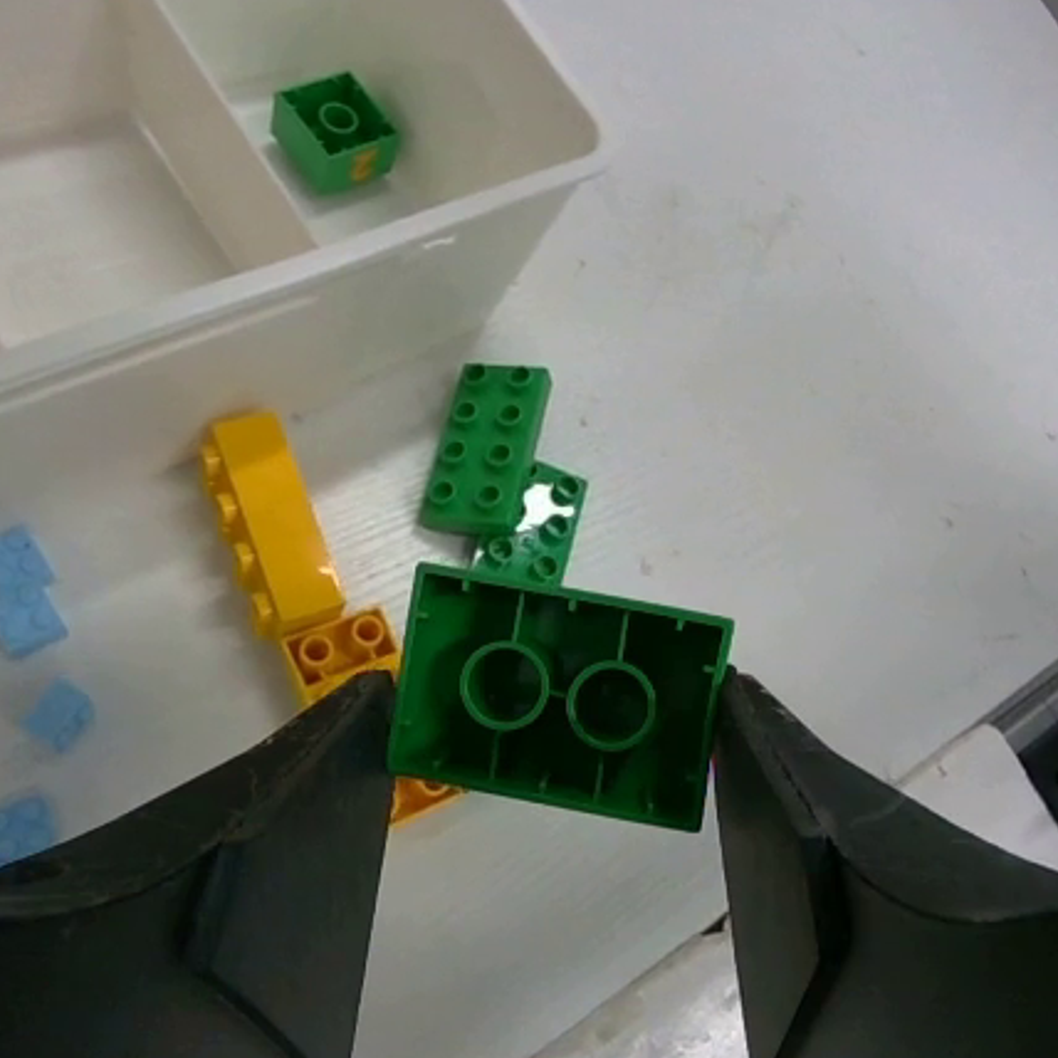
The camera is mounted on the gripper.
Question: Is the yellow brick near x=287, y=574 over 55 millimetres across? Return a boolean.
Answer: False

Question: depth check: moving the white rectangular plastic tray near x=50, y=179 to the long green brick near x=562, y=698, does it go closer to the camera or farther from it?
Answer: closer

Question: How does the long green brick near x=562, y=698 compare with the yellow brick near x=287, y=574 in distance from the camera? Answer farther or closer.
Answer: closer

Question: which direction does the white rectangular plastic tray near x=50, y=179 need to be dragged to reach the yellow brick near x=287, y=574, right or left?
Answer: right

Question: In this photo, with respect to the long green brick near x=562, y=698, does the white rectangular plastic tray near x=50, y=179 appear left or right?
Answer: left

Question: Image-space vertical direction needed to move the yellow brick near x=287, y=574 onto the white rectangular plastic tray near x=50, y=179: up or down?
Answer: up

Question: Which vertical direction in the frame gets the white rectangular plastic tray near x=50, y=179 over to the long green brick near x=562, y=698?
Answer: down

